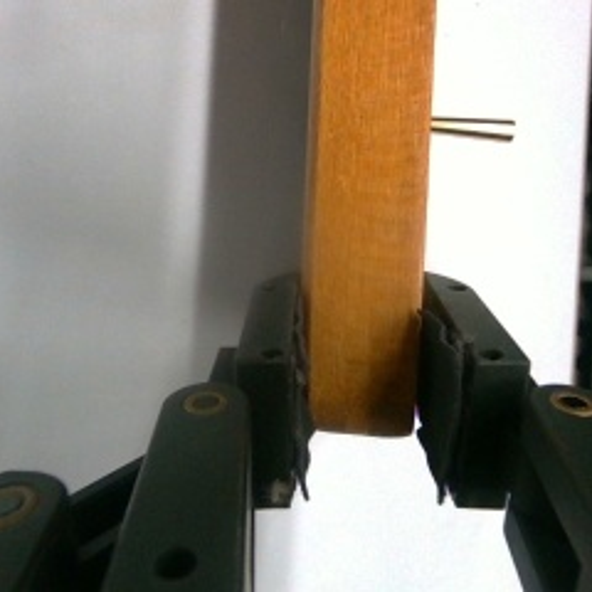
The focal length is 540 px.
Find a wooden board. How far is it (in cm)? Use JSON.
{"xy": [373, 33], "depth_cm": 9.2}
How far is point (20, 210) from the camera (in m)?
0.125
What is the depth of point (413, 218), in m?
0.095
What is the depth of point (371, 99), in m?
0.093
